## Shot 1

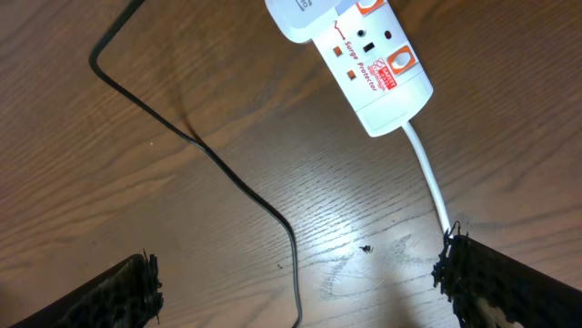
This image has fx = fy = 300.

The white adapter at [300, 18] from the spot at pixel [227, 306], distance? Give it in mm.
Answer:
343 millimetres
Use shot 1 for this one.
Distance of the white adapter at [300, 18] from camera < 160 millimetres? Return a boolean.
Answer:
false
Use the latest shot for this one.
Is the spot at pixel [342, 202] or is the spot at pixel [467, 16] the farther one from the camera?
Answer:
the spot at pixel [342, 202]
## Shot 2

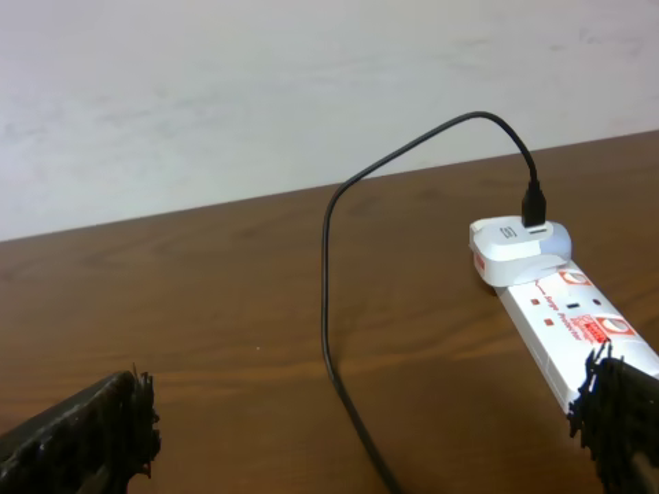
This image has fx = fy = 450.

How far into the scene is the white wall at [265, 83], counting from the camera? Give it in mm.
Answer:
557 millimetres
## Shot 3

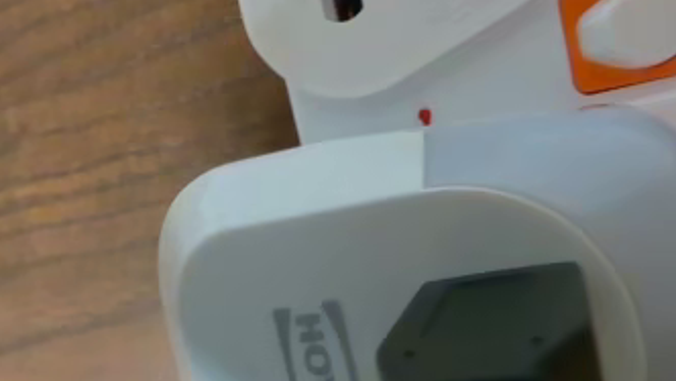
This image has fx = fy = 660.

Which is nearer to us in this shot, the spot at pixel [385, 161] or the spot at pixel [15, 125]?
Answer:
the spot at pixel [385, 161]
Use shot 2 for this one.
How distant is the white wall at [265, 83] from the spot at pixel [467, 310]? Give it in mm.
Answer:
378 millimetres
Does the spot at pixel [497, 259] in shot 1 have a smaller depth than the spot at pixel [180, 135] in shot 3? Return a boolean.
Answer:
true
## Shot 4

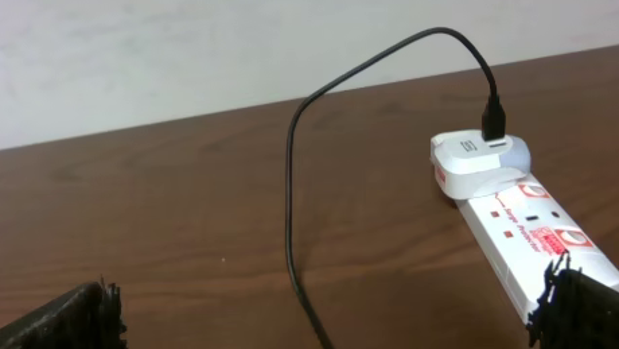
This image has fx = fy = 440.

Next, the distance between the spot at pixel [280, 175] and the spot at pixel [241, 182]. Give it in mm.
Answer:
42 millimetres
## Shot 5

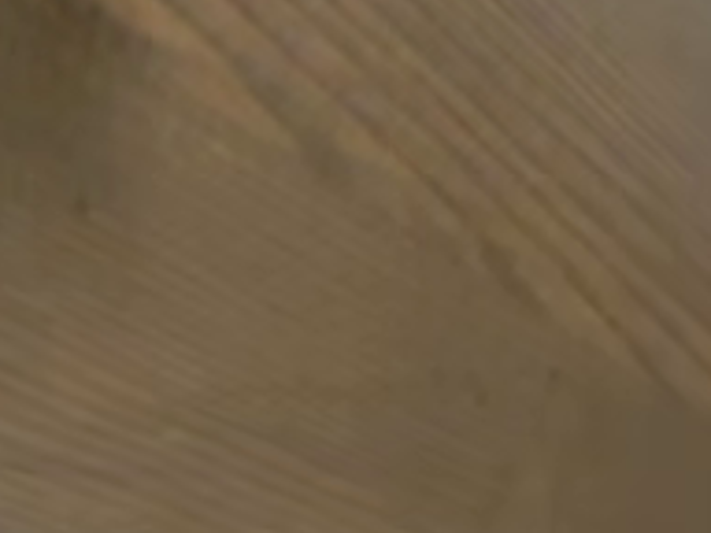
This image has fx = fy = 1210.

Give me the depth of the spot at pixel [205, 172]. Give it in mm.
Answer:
315 millimetres
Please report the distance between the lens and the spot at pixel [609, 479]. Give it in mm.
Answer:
432 millimetres
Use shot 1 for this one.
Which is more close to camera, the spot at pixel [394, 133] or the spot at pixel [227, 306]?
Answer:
the spot at pixel [394, 133]
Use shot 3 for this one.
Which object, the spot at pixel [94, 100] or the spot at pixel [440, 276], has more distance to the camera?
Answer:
the spot at pixel [94, 100]
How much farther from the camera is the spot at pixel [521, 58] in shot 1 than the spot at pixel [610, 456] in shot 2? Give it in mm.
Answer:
173 millimetres
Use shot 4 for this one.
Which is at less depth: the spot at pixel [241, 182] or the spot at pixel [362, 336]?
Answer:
the spot at pixel [362, 336]
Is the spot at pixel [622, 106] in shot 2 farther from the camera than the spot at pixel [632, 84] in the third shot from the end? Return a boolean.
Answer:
true
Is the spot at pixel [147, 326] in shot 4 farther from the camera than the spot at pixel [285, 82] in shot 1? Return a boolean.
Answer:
true
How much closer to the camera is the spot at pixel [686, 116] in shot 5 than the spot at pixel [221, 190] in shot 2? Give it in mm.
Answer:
140 millimetres
